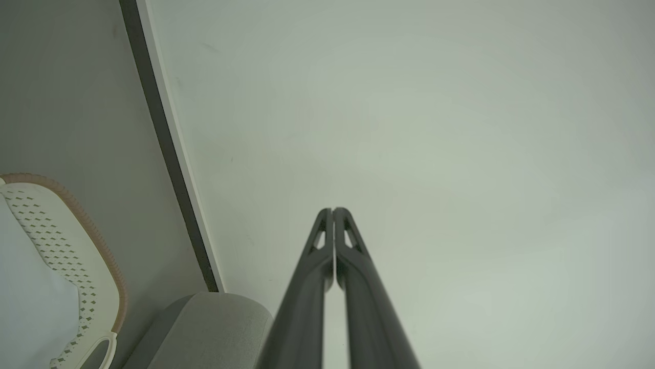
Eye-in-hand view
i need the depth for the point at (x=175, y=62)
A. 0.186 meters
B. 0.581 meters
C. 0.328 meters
B.
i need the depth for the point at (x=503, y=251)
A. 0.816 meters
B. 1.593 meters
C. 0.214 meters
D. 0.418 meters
A.
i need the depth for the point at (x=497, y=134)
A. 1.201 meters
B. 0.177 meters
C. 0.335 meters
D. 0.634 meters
D.
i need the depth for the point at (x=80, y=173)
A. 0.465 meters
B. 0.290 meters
A.
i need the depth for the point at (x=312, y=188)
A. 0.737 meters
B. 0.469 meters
A.
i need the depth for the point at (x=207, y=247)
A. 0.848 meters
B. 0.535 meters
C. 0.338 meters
A.
